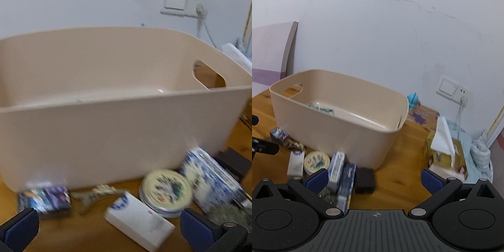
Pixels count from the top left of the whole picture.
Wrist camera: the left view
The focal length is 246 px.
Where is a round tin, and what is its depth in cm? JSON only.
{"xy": [165, 192], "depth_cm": 24.2}
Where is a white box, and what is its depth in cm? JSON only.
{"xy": [138, 222], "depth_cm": 22.2}
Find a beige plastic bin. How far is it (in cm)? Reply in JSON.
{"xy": [110, 122], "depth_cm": 19.1}
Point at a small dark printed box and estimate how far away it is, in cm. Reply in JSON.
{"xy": [45, 200], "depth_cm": 22.4}
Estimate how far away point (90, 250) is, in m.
0.21
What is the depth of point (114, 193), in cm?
25.3
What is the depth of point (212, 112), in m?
0.22
